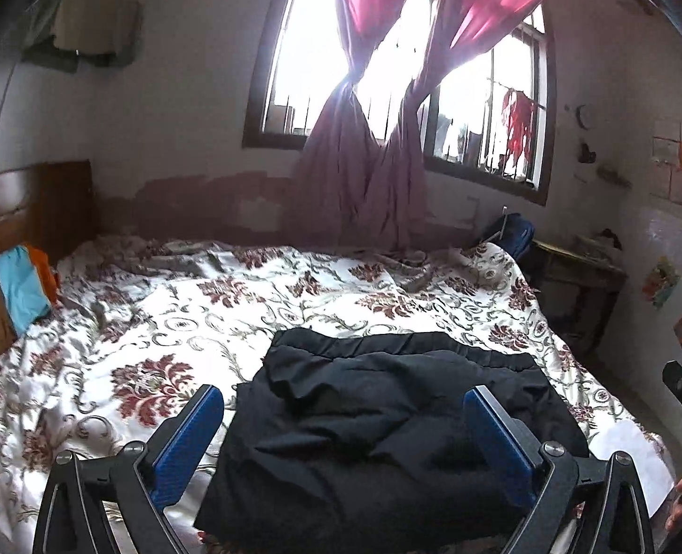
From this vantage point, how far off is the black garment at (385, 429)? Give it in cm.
The depth is 26.4 cm.
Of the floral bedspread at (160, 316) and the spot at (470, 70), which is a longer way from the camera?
The spot at (470, 70) is the more distant one.
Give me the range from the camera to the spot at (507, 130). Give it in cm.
I'd estimate 128.9 cm.
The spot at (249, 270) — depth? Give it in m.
About 0.941 m.
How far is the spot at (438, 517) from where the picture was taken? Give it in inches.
Roughly 7.5 in from the viewpoint.
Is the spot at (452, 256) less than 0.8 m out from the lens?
No.
